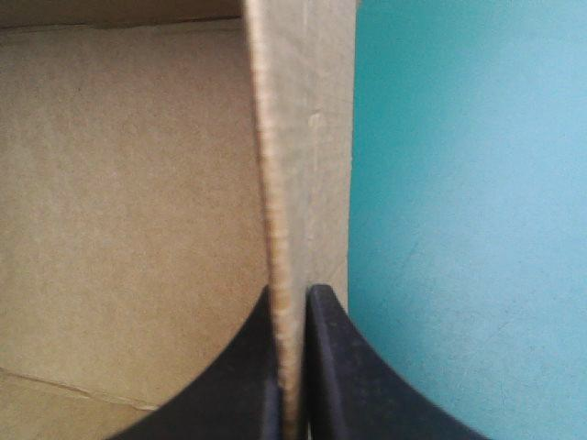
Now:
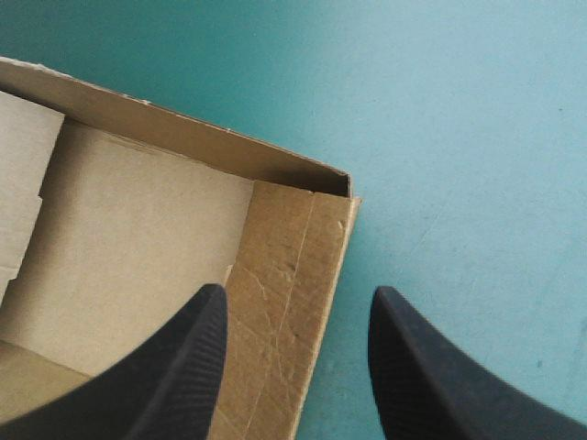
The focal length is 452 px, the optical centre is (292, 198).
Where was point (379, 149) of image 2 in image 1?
[465, 243]
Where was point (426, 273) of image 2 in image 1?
[496, 367]
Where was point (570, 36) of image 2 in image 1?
out of view
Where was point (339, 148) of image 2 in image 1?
[429, 236]
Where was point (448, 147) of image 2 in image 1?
[533, 253]
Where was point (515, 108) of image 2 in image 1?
out of view
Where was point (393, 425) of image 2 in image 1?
on the gripper
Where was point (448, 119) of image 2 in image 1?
[535, 229]
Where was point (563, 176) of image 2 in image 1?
out of view
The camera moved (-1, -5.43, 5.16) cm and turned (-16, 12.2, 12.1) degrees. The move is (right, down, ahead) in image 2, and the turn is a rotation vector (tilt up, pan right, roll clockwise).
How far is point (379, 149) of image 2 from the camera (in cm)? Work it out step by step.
In image 1: (465, 243)
Lens distortion: small
Corrected for the turn = (465, 243) rotated by (16, -12.2, -12.1) degrees = (356, 91)
Disparity in y = 91 - 149 = -58 px
Pixels from centre = 91 - 198 = -107 px
Depth = (focal length * move down - pixels from centre * move ahead) / disparity = (452 * (-5.43) - (-107) * 5.16) / (-58) = (-2454.36 - (-552.12)) / (-58) = -1902.24 / (-58) = 32.8 cm
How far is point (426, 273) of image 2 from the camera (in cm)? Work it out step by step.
In image 1: (496, 367)
Lens distortion: small
Corrected for the turn = (496, 367) rotated by (16, -12.2, -12.1) degrees = (396, 196)
Disparity in y = 196 - 273 = -77 px
Pixels from centre = 196 - 198 = -2 px
Depth = (focal length * move down - pixels from centre * move ahead) / disparity = (452 * (-5.43) - (-2) * 5.16) / (-77) = (-2454.36 - (-10.32)) / (-77) = -2444.04 / (-77) = 31.7 cm
